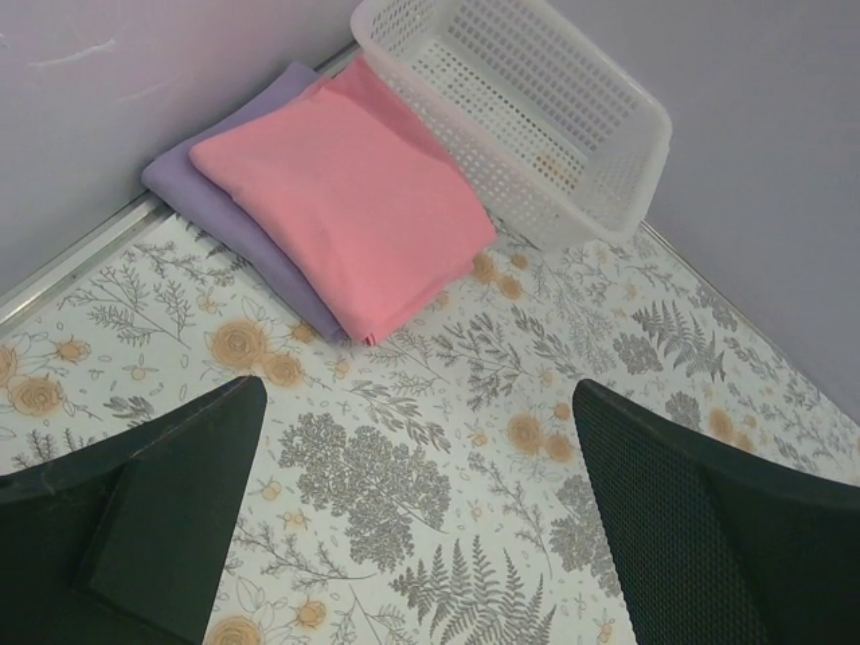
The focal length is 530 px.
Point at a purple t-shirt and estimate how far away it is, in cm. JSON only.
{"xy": [212, 190], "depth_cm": 45.3}
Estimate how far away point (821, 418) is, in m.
0.72
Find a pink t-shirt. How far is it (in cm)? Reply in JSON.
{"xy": [352, 202], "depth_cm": 47.0}
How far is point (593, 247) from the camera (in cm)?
65.5
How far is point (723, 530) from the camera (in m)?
0.08
